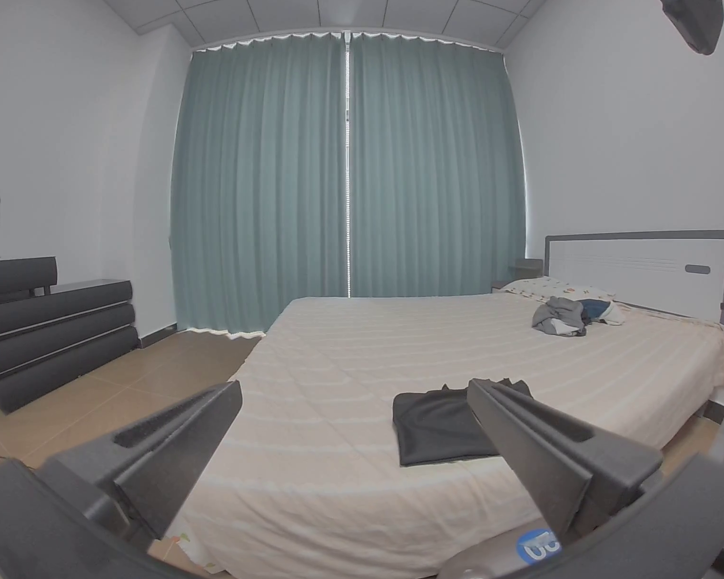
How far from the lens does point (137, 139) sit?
125.9cm

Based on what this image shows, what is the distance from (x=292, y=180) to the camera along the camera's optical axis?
1862 mm

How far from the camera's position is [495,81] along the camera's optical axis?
1.78m

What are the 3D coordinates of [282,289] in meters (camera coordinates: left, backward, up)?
(0.663, -2.018, -0.010)

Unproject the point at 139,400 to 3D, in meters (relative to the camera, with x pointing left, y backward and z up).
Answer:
(1.141, -0.950, -0.613)

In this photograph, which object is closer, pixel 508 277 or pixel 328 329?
pixel 328 329

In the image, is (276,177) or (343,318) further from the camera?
(276,177)

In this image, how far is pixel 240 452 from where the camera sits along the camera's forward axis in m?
0.34

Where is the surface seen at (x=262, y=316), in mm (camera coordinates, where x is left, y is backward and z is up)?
(863, -2048, -241)

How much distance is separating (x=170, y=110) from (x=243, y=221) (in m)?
1.34

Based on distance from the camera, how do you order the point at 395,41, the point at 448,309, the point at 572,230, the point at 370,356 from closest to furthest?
the point at 370,356 → the point at 448,309 → the point at 572,230 → the point at 395,41

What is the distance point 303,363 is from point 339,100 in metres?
2.12

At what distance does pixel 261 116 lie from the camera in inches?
68.57

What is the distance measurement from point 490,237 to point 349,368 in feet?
6.40

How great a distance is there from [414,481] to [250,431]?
0.29 meters

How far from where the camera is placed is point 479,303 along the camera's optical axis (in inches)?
59.39

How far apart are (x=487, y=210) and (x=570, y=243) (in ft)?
2.53

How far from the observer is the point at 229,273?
1968 millimetres

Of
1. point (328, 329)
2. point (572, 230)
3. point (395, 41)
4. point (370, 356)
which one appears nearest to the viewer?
point (370, 356)

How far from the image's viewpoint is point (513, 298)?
1.56 metres

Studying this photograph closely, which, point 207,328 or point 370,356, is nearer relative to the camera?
point 370,356

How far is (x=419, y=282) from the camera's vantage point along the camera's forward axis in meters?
2.07

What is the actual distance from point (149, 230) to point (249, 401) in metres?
1.99
